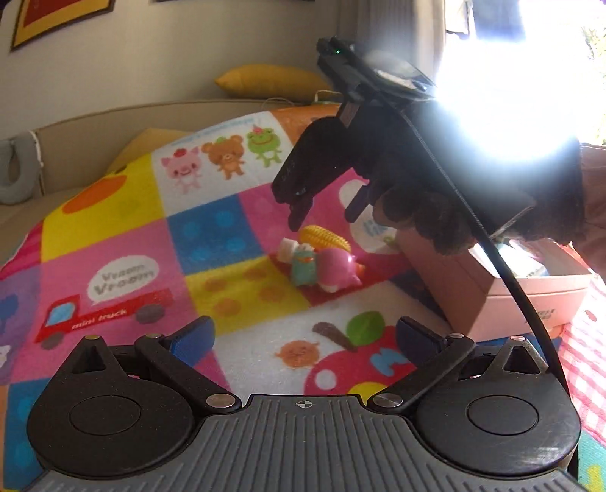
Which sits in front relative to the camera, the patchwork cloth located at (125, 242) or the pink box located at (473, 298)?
Depth-wise, of the patchwork cloth located at (125, 242) and the pink box located at (473, 298), the nearer is the pink box.

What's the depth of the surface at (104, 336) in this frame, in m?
Seen from the camera, the surface at (104, 336) lies at a depth of 0.184 m.

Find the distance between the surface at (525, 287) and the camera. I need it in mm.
The surface at (525, 287) sits 183 mm from the camera.

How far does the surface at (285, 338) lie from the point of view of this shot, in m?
The surface at (285, 338) appears at a camera distance of 0.211 m.

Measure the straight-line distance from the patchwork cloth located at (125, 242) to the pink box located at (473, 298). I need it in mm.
Straight-line distance, the patchwork cloth located at (125, 242) to the pink box located at (473, 298): 366 mm.

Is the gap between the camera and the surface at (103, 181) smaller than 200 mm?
Nope.

